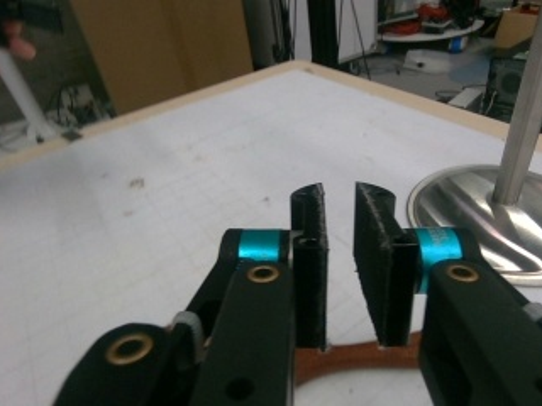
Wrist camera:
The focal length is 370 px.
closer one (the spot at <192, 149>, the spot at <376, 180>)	spot at <376, 180>
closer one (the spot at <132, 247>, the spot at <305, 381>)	spot at <305, 381>
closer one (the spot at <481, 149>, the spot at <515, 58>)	spot at <481, 149>
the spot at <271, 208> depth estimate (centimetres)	34.0
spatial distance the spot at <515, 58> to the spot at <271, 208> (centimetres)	144.8
